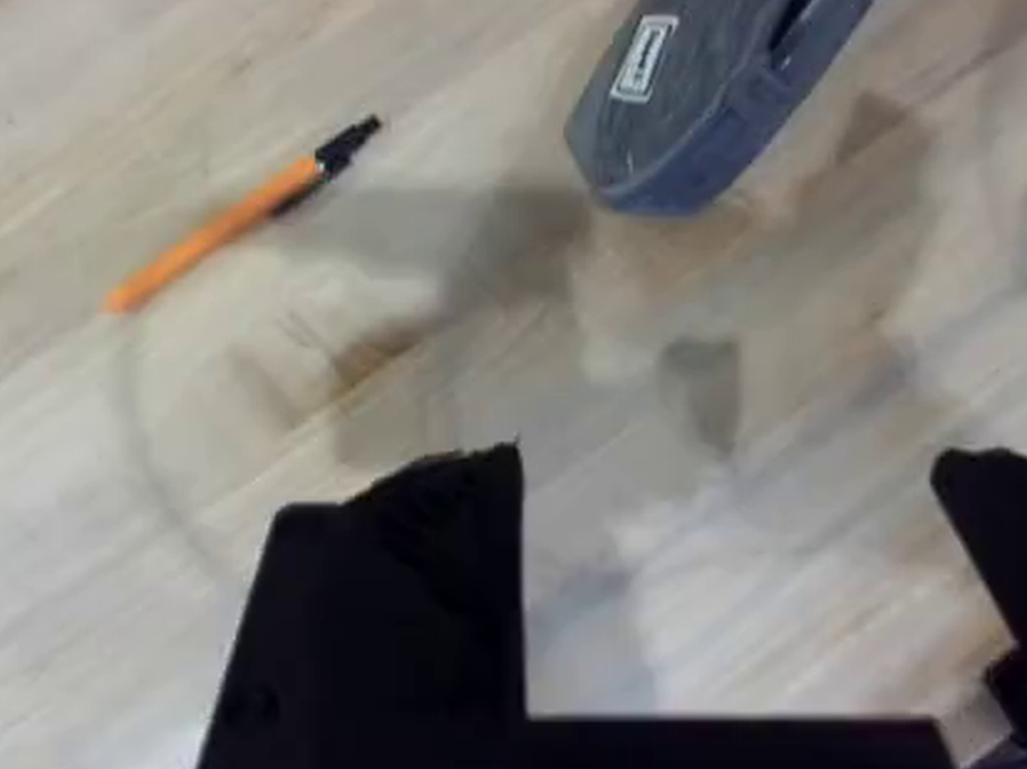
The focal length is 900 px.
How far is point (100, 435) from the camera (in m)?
0.409
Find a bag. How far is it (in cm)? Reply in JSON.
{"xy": [718, 58], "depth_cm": 35.4}
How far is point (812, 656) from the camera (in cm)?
47.3
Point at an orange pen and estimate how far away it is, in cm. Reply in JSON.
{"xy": [224, 226], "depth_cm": 40.6}
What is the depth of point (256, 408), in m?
0.418
